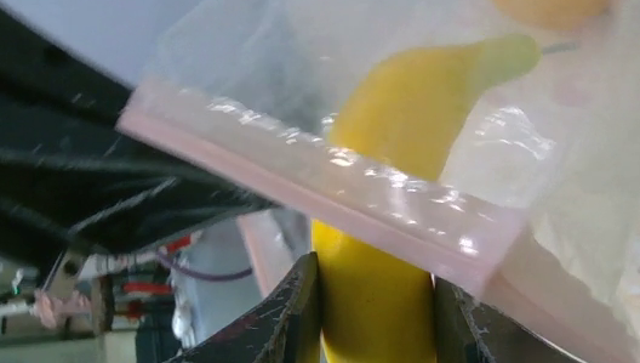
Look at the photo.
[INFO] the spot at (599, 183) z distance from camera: 0.262 m
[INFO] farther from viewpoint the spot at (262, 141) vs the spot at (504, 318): The spot at (262, 141)
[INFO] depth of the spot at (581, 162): 0.269 m
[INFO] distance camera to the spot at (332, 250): 0.131 m
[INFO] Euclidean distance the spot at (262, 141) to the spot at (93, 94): 0.063 m
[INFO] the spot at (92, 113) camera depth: 0.172 m
